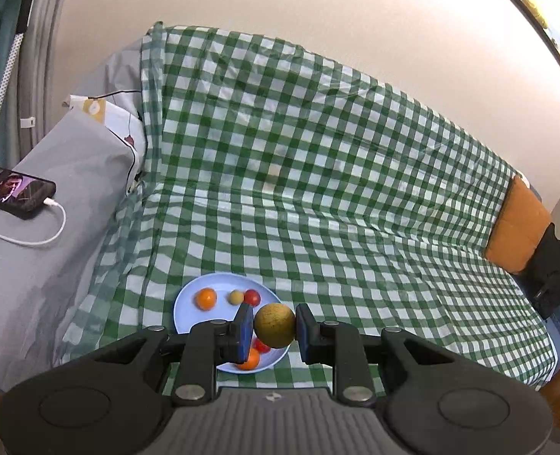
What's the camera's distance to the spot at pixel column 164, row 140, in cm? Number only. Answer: 65.1
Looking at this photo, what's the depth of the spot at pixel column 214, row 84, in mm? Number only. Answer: 638
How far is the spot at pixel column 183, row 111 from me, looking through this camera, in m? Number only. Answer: 0.640
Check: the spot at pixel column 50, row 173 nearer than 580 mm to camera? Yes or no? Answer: Yes
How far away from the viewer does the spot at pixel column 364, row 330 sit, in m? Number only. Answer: 0.533
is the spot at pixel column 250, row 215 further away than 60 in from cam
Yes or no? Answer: No
